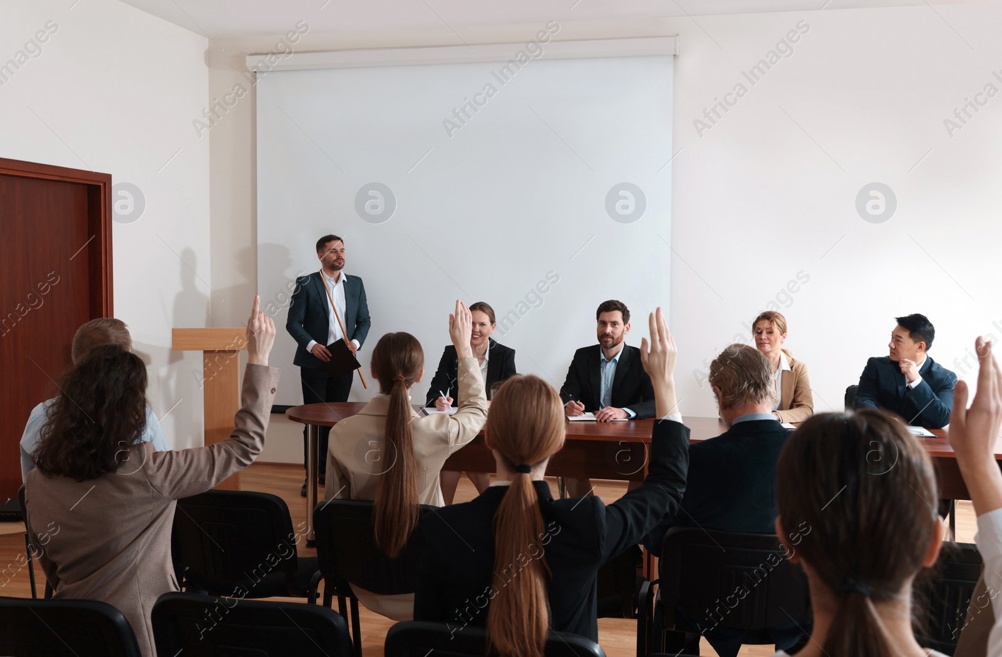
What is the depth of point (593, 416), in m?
3.592
